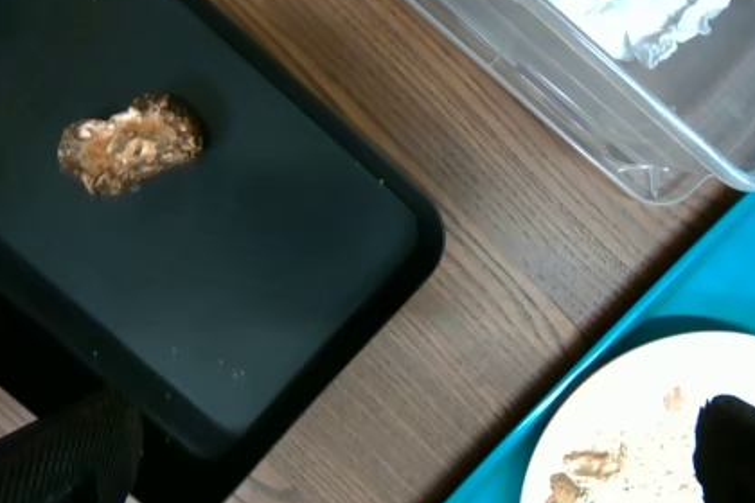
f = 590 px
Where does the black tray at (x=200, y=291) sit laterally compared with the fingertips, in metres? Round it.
left: 0.11 metres
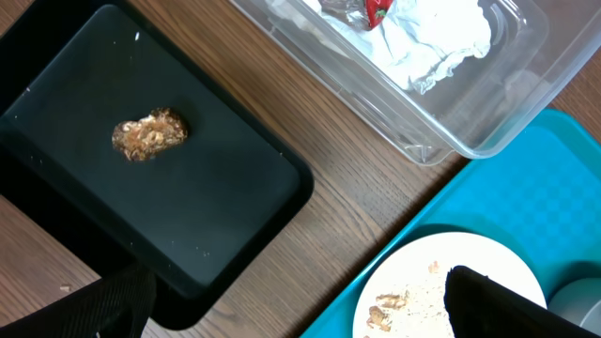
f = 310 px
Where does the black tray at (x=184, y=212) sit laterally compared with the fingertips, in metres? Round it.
left: 0.11 metres
